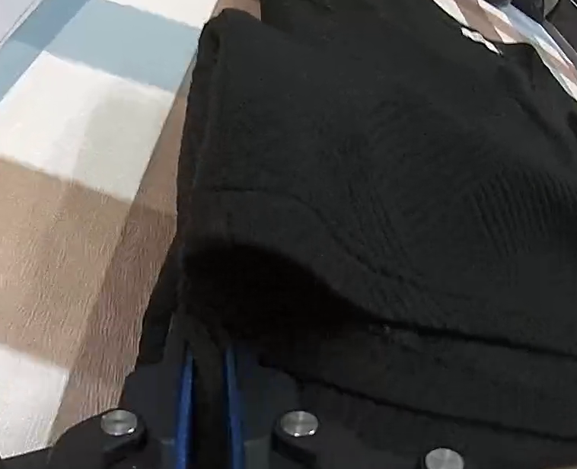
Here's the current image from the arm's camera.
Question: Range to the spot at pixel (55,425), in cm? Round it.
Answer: Close to 13 cm.

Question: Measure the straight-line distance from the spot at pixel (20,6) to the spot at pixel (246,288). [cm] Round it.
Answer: Roughly 138 cm in a straight line.

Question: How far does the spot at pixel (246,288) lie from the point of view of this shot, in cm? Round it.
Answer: That's 16 cm.

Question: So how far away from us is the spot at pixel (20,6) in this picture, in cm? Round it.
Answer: It's roughly 109 cm from the lens.

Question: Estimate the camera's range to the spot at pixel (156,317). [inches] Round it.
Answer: Roughly 6 in.

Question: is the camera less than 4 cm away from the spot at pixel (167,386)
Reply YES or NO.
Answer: NO

